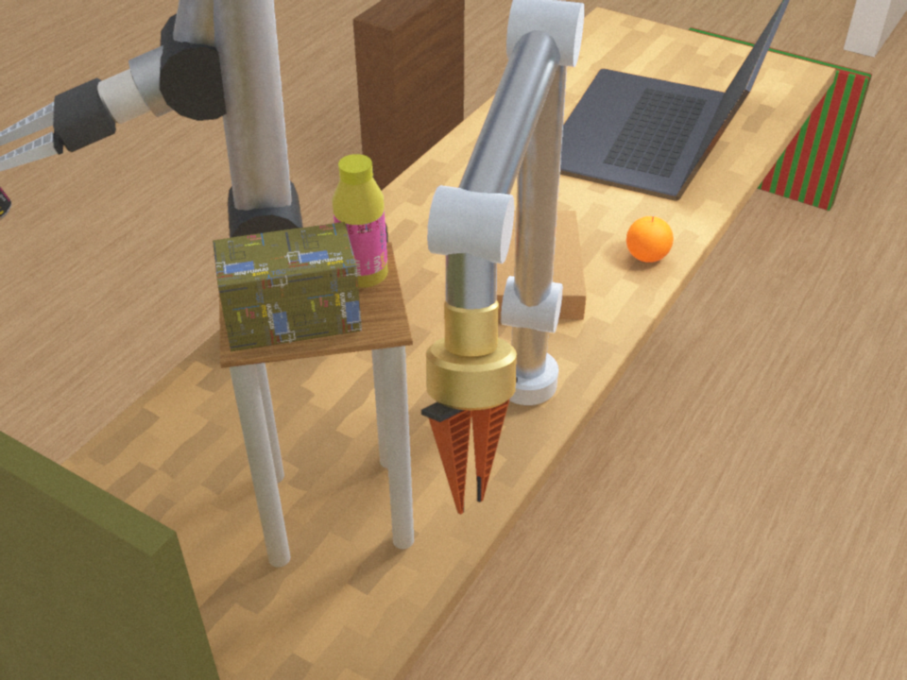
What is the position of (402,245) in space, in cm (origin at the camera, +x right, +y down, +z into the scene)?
(-7.6, -14.3, 158.1)

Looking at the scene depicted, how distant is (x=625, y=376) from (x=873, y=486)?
60.8 cm

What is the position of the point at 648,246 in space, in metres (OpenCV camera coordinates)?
(0.280, -0.134, 1.508)

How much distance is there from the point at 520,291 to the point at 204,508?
0.444m

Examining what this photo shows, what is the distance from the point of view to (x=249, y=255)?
36.38 inches

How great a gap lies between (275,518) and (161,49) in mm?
532

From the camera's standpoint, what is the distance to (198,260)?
2.895 m

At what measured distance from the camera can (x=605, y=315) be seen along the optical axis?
146.2 cm

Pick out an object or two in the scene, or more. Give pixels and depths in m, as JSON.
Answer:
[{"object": "box", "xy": [287, 285], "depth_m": 0.910}]

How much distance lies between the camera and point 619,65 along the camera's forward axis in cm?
198.7

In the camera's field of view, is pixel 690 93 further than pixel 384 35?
No

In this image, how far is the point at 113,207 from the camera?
121.22 inches

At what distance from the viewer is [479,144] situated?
92.8 cm

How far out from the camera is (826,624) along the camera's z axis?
2051mm

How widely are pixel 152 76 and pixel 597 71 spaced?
103.4 cm

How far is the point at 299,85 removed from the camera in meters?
3.601

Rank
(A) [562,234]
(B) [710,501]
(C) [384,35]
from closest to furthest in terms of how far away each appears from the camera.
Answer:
1. (A) [562,234]
2. (B) [710,501]
3. (C) [384,35]

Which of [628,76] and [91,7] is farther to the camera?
[91,7]
